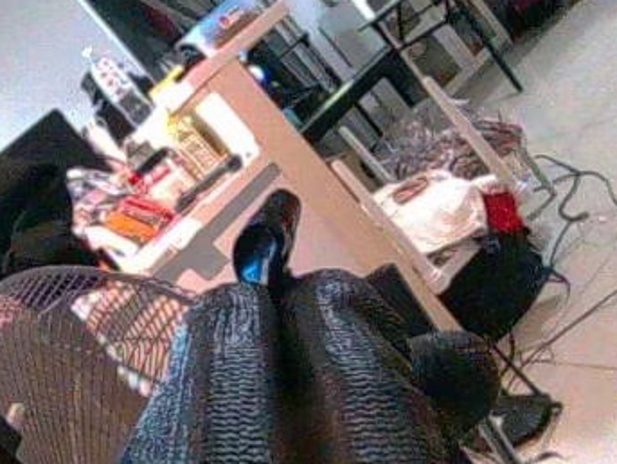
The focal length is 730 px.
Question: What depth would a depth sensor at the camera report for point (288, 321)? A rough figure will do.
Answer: 4 inches or so.

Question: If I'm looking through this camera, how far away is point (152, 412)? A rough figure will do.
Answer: Point (152, 412) sits about 3 inches away.

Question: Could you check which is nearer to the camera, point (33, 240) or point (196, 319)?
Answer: Point (196, 319), by the look of it.

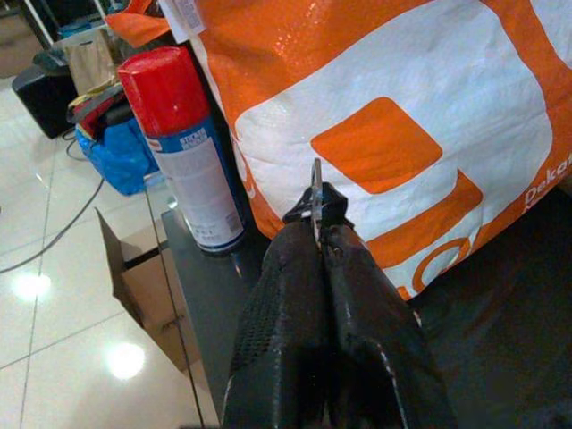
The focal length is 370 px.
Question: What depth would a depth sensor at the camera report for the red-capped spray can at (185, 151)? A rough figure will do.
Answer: 13 inches or so.

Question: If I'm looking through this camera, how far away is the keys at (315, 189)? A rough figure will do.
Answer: The keys at (315, 189) sits about 4 inches away.

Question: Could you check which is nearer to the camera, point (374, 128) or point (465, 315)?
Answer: Point (374, 128), by the look of it.

